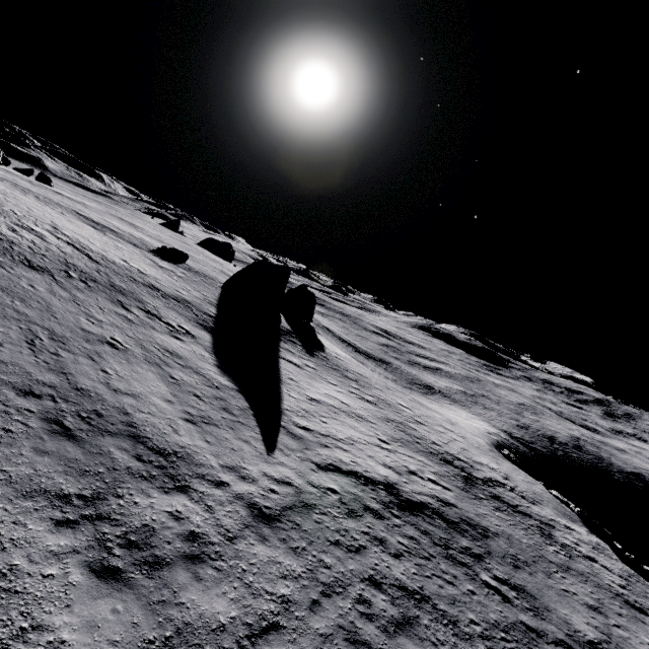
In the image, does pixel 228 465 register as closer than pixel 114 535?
No

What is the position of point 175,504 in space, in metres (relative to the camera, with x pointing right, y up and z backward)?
(-3.91, -4.74, -8.54)

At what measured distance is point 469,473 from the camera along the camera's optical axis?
69.7 ft

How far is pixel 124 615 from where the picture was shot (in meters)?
5.89

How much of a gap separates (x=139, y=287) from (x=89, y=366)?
11.8 meters

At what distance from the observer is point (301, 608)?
7.56 metres

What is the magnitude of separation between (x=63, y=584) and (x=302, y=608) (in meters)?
4.94

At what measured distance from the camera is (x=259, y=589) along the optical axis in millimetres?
7523

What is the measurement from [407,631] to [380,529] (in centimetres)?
329

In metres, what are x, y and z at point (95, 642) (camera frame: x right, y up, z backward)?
(-3.77, -5.24, -5.35)

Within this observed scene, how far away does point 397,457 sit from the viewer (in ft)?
59.2

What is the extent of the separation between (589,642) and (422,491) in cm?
699

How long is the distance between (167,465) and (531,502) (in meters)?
23.5

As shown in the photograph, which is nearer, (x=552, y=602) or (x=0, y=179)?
(x=552, y=602)

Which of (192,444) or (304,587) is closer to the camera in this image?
(304,587)

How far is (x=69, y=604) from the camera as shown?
560cm

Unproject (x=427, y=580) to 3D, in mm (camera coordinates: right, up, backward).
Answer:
(3273, -8143, -10320)

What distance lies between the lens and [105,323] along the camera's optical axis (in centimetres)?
1488

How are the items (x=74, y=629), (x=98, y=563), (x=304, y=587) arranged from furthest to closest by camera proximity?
(x=304, y=587) > (x=98, y=563) > (x=74, y=629)

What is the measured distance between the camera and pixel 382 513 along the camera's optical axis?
41.0ft

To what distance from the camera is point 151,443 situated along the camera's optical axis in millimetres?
9984

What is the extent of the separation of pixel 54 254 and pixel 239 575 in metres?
19.6

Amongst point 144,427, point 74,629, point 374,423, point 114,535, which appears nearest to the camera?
point 74,629
